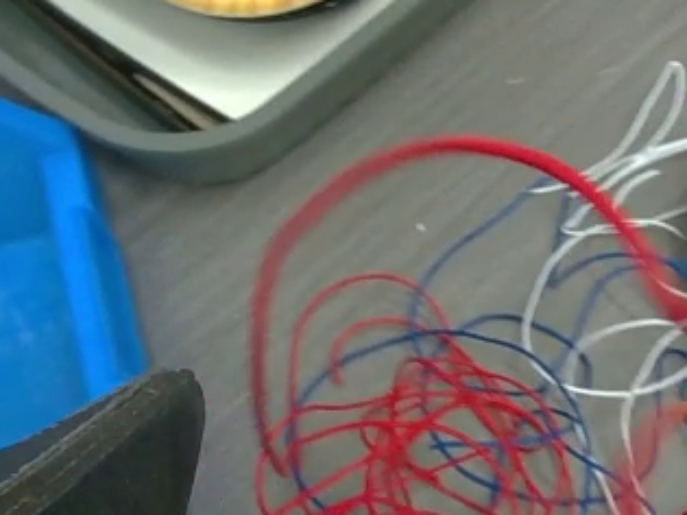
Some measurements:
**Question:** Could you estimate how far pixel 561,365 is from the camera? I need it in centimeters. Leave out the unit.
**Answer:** 36.3

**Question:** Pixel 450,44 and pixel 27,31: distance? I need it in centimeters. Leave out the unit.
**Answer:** 20.6

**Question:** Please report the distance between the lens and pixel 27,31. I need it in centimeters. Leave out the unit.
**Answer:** 44.3

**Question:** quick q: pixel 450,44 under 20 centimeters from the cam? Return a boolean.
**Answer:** false

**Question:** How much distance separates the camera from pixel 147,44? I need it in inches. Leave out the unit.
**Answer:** 16.2

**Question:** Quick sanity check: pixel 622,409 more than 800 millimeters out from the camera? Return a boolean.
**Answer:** false

